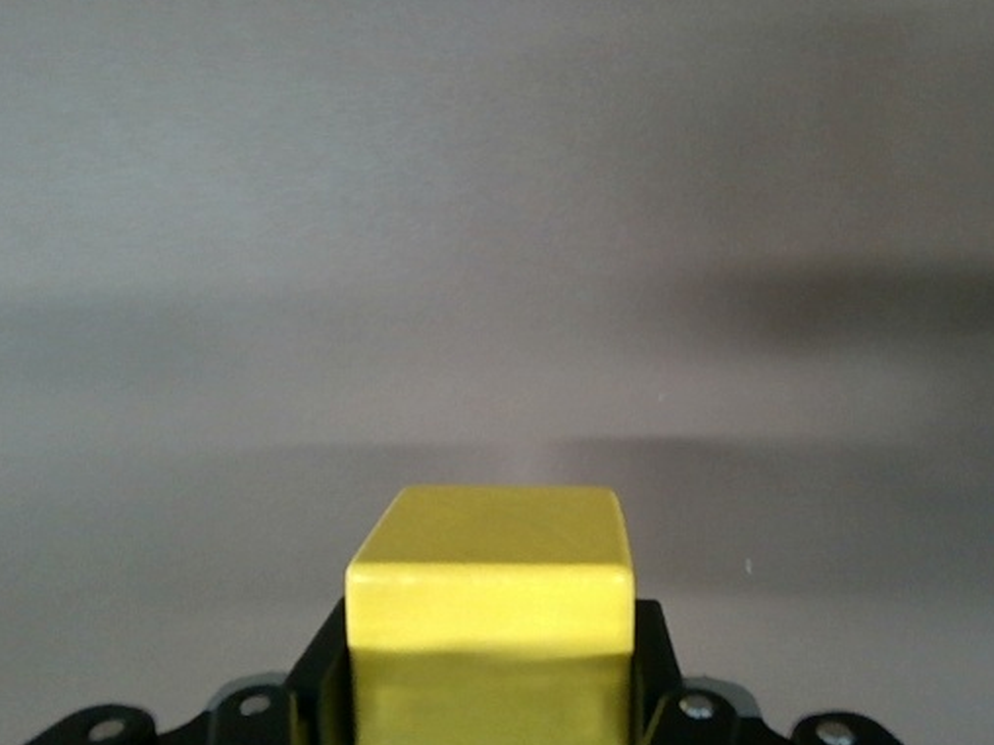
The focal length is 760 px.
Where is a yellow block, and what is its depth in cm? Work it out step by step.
Location: (491, 596)
Opposite edges: (351, 656), (628, 656)
Size in the image = 628 − 351 = 277 px
Physical size ≈ 4.8 cm
Distance from the camera = focal length × physical size ÷ size in the image = 760 × 4.8 ÷ 277 = 13.2 cm
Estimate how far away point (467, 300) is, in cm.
24.8
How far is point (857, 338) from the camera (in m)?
0.24
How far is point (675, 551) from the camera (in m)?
0.26
